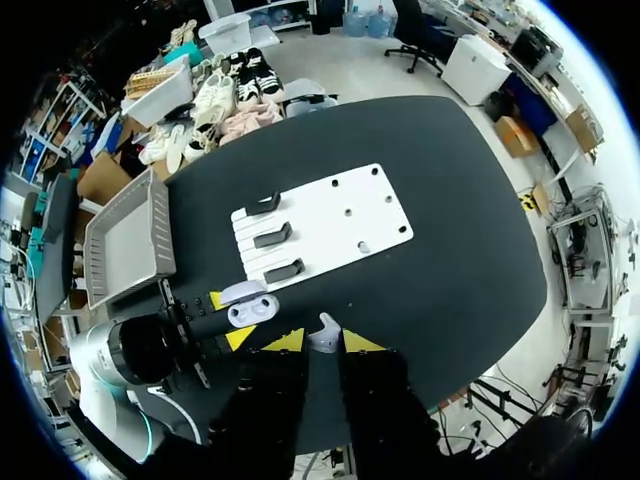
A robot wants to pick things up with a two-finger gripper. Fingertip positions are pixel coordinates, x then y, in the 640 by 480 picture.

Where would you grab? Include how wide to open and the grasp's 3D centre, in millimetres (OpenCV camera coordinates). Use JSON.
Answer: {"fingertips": [[271, 228], [279, 250]], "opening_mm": 42, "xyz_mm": [-82, -20, 347]}

